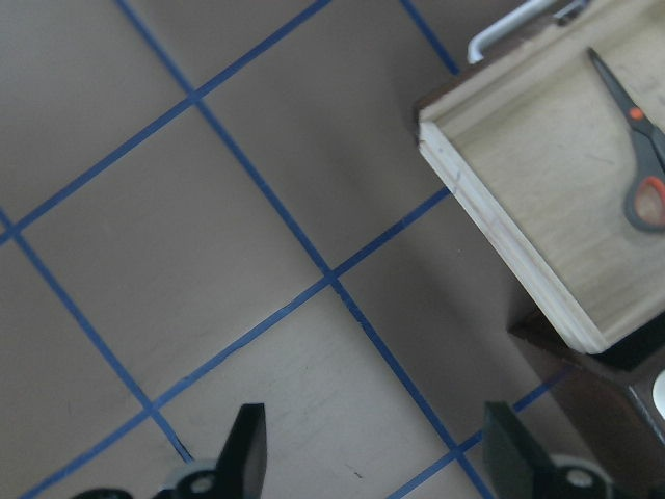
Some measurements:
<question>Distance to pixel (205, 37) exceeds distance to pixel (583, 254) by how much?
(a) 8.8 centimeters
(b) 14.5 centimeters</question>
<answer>(a) 8.8 centimeters</answer>
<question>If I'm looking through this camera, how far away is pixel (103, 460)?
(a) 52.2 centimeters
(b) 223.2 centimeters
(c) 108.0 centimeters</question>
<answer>(a) 52.2 centimeters</answer>
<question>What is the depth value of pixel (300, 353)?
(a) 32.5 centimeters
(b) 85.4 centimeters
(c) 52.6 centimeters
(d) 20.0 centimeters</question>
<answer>(c) 52.6 centimeters</answer>
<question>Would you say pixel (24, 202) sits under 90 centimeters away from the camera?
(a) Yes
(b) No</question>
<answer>(a) Yes</answer>
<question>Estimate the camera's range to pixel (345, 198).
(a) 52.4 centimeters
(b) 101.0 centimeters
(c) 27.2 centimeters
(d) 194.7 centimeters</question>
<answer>(a) 52.4 centimeters</answer>
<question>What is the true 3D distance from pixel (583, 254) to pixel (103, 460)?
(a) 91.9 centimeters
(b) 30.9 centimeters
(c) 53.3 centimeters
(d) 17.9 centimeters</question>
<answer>(c) 53.3 centimeters</answer>
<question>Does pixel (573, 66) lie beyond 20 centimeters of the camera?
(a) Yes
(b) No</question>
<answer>(a) Yes</answer>
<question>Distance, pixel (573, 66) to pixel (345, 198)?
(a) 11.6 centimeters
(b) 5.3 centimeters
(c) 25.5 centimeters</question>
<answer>(c) 25.5 centimeters</answer>
